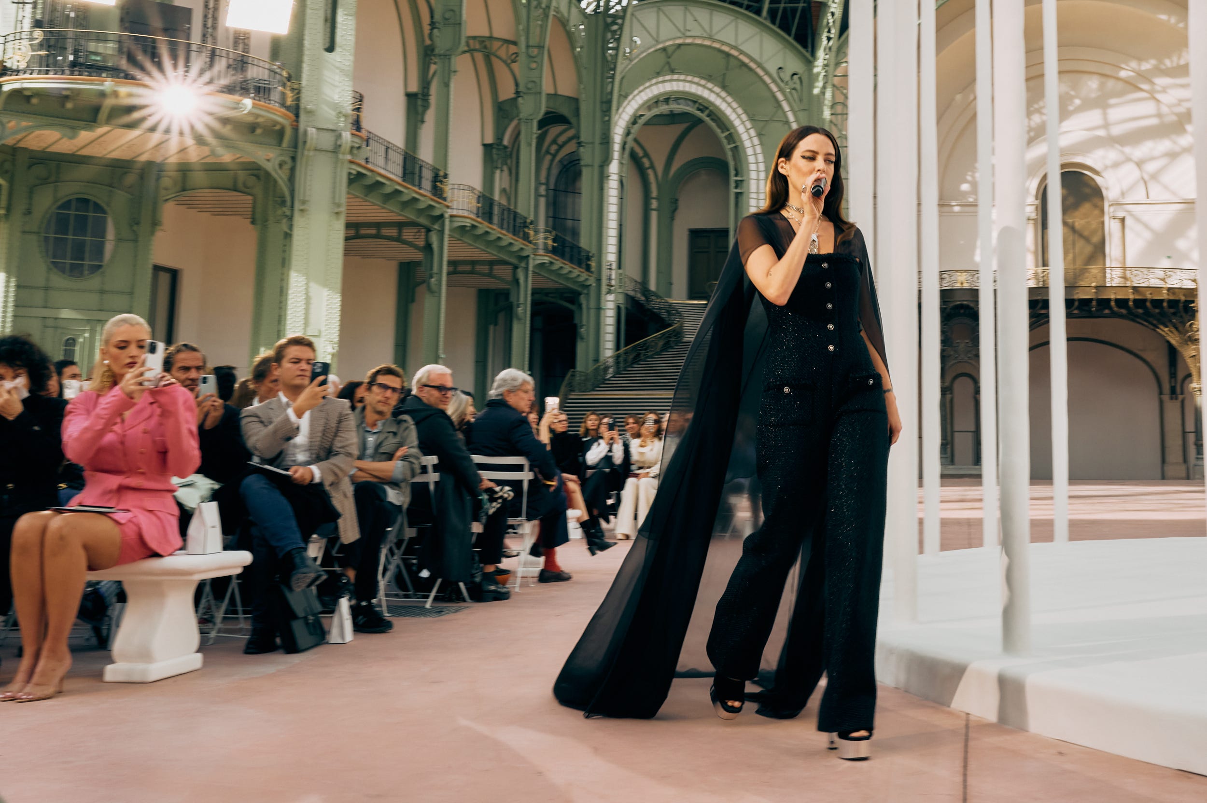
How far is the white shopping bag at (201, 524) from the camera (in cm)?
368.9
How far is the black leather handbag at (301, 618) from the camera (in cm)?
397.9
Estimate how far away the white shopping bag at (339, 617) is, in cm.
421.5
